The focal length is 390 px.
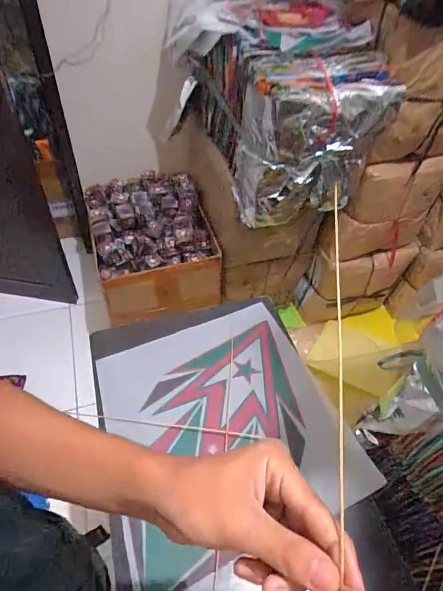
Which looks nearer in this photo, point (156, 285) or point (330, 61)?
point (330, 61)

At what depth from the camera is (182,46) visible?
49.45 inches

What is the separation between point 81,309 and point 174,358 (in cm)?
113.3

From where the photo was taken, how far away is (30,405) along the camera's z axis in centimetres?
33.8

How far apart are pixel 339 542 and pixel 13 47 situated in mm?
1831

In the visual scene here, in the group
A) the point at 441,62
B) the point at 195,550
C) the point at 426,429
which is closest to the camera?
the point at 195,550

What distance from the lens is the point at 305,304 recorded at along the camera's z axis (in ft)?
5.861

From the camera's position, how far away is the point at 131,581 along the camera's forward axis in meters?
0.539

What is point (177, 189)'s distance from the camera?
1573mm

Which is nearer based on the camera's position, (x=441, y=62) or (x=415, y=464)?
(x=415, y=464)

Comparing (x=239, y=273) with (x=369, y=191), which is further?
(x=239, y=273)

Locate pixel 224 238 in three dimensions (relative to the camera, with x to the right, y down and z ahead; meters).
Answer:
(0.012, -0.217, 1.489)

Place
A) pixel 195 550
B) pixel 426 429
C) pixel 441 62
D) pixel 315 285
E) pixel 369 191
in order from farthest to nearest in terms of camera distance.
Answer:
pixel 315 285
pixel 369 191
pixel 441 62
pixel 426 429
pixel 195 550

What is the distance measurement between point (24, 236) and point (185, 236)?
0.802m

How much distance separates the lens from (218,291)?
1.490 metres

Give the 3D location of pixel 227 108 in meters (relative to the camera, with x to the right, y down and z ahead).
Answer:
(0.016, -0.524, 1.102)

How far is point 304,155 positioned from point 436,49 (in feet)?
1.401

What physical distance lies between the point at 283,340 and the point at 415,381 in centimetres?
26.4

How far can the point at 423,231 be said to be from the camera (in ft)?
5.226

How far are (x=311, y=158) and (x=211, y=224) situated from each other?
0.530 metres

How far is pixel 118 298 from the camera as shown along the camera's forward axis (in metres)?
1.435

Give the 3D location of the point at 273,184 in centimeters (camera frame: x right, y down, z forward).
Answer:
(14.4, -30.7, 108.7)

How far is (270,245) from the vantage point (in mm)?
1422
